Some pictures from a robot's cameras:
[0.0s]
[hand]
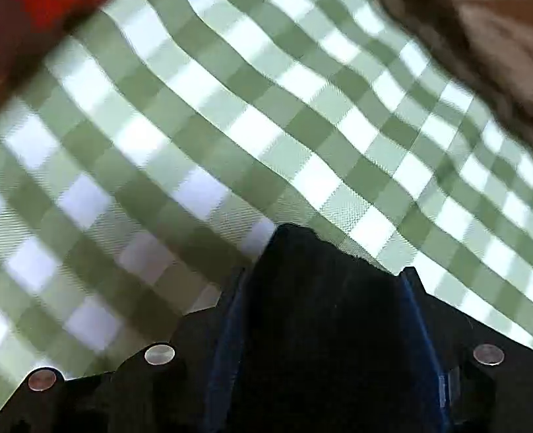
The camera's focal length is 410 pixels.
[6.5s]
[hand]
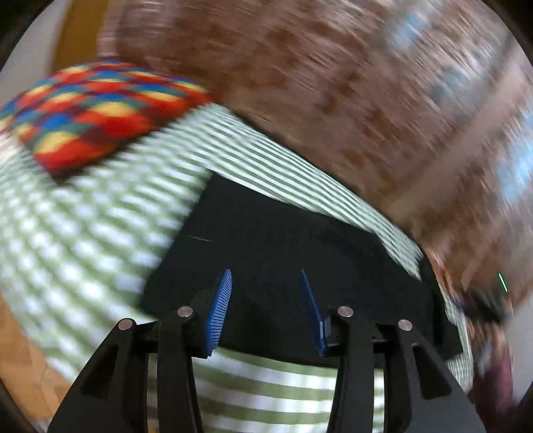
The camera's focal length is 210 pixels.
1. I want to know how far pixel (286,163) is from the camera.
45.0 cm.
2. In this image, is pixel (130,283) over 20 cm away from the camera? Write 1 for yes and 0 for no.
0
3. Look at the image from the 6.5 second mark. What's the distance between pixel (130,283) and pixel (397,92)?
57.1 cm.
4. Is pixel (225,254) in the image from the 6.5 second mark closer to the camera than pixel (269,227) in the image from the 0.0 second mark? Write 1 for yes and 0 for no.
0
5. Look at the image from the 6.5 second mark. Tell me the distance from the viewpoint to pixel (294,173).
43.8 cm.
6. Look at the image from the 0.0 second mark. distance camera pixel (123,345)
11.6 cm.
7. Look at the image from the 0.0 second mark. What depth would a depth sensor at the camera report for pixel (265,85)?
14.1 cm.
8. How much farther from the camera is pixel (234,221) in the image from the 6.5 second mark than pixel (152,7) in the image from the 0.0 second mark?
13.1 cm.
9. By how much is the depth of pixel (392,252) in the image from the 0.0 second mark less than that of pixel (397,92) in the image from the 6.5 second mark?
18.4 cm.
